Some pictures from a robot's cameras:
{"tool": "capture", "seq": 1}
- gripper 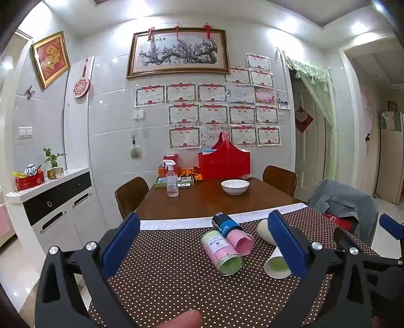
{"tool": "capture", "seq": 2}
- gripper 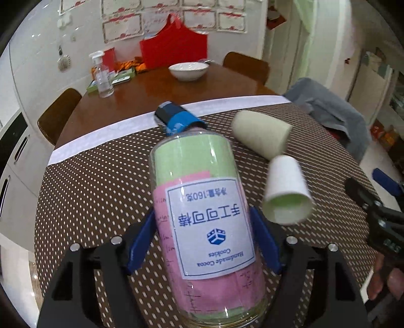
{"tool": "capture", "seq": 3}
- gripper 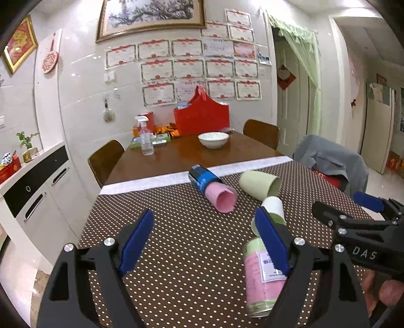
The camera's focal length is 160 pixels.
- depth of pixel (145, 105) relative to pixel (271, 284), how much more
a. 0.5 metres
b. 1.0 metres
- b.
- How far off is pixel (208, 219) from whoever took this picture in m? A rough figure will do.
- 0.4 metres
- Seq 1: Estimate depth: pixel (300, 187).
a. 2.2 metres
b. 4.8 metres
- a.
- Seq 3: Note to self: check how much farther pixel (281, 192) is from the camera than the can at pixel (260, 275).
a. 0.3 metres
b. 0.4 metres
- a.
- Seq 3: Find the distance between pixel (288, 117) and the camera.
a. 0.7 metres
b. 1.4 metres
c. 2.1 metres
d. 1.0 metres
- c.
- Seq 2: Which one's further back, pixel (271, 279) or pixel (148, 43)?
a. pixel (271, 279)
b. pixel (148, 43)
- b.
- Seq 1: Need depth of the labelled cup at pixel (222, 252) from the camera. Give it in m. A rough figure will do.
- 0.3 metres
